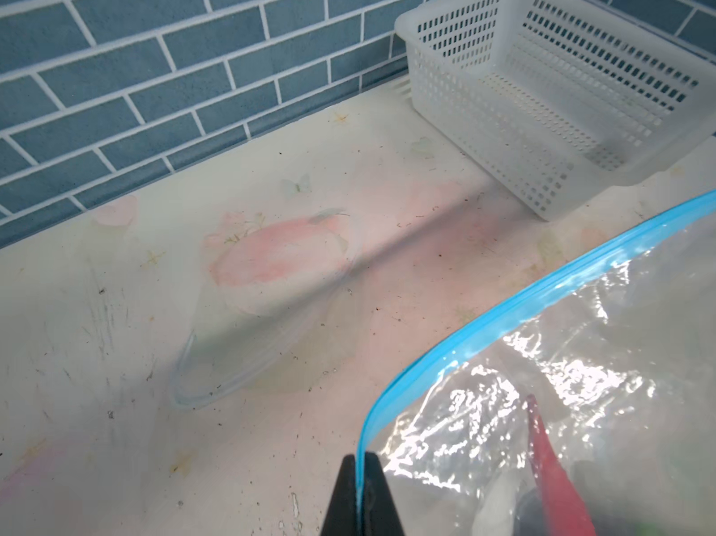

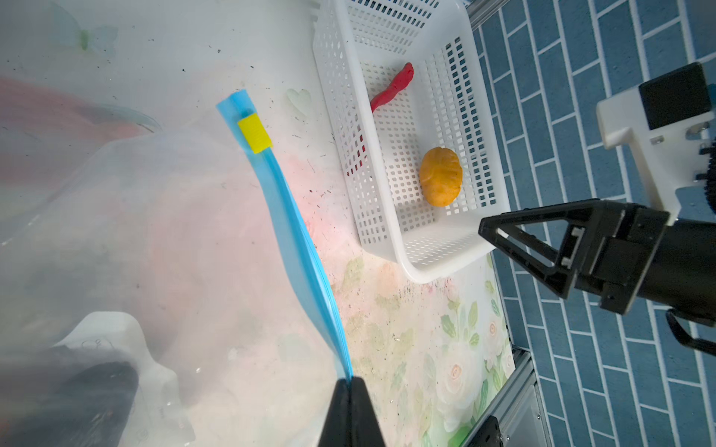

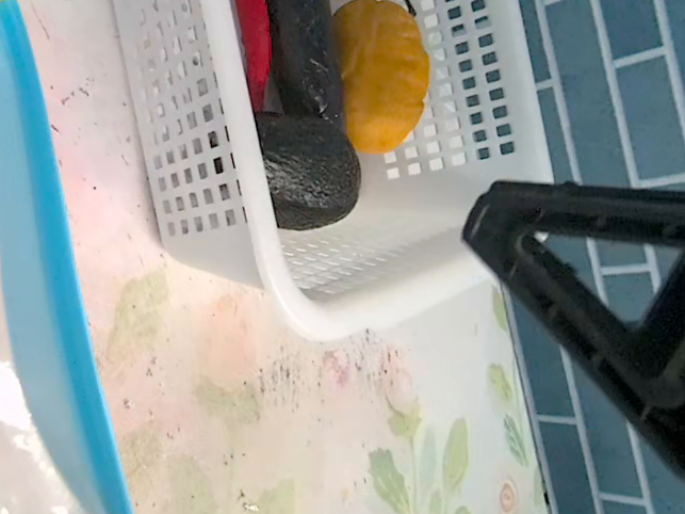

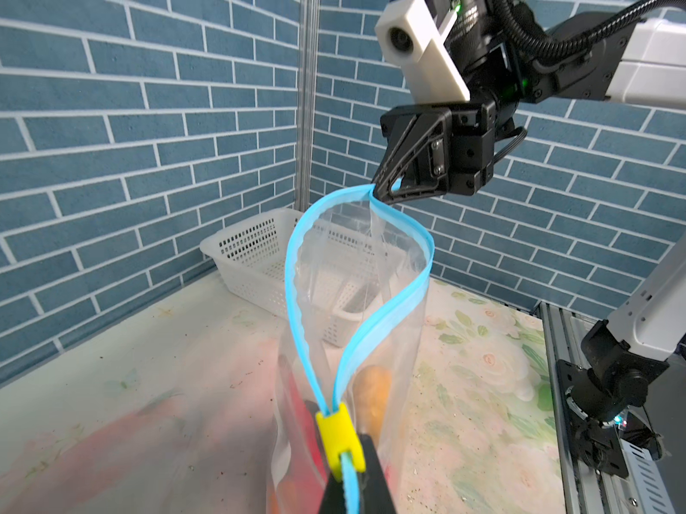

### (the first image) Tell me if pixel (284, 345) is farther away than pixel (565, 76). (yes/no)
No

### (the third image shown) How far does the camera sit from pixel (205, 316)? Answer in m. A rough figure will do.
The camera is 0.38 m from pixel (205, 316).

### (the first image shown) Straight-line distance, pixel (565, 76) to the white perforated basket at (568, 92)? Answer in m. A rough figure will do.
About 0.02 m.

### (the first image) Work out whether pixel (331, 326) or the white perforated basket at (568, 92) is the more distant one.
The white perforated basket at (568, 92) is deeper.

